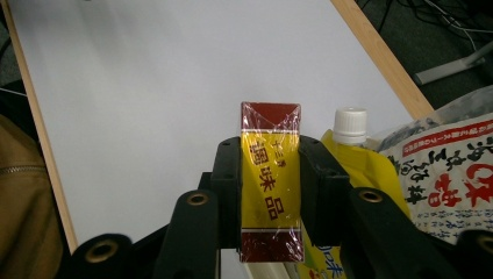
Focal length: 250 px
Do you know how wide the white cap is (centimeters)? 1.9
